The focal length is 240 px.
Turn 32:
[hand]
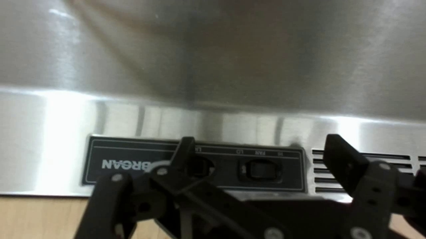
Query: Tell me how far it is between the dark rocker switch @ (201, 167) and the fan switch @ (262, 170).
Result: Around 0.040m
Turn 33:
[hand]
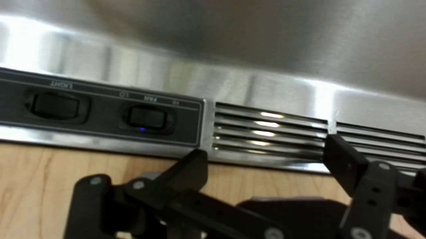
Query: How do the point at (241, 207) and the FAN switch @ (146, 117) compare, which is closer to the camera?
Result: The point at (241, 207)
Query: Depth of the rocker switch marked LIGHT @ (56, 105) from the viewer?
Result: Around 0.128m
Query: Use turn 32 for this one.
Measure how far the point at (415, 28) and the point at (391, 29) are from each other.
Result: Around 0.011m
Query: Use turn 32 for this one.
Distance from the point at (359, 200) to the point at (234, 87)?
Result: Around 0.095m
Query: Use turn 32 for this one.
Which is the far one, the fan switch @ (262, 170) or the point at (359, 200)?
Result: The fan switch @ (262, 170)
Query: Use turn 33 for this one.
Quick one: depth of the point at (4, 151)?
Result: Around 0.123m
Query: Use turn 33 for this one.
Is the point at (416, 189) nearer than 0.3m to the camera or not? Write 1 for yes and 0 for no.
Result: 1
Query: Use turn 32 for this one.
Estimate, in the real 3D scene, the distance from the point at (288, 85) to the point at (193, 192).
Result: Around 0.098m
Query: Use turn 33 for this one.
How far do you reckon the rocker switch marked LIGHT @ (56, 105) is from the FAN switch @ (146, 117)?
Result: Around 0.046m
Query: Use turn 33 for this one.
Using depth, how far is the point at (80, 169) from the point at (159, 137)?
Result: Around 0.044m
